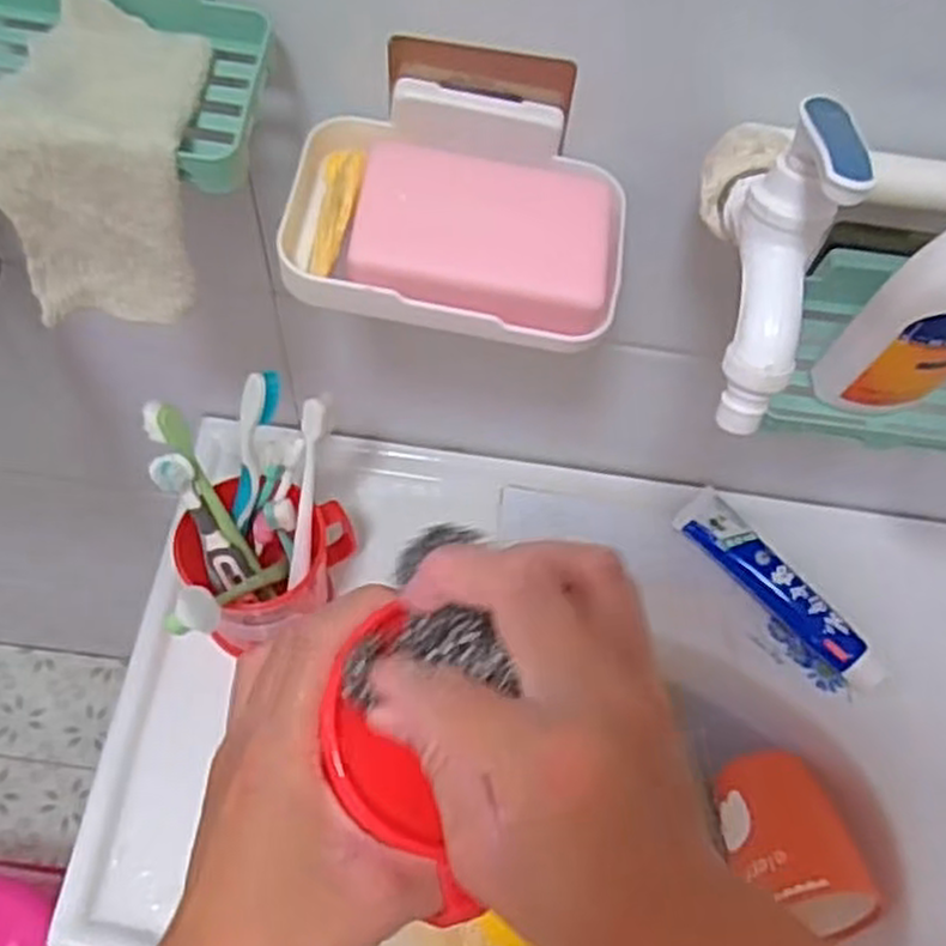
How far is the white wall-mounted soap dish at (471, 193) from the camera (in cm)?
37.1
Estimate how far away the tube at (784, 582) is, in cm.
61.8
